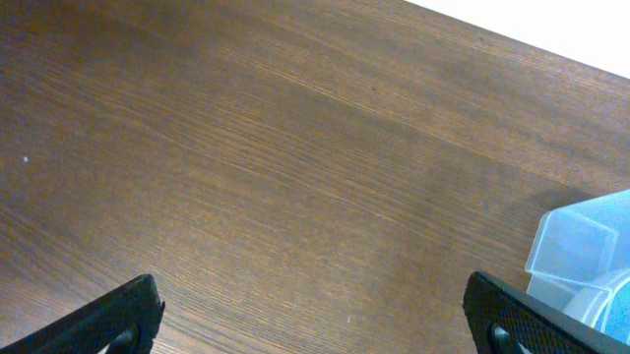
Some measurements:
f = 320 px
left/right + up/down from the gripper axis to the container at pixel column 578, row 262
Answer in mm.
Move 253 mm right and 135 mm down.

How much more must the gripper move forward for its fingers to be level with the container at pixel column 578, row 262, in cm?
That'd be 16.8 cm.

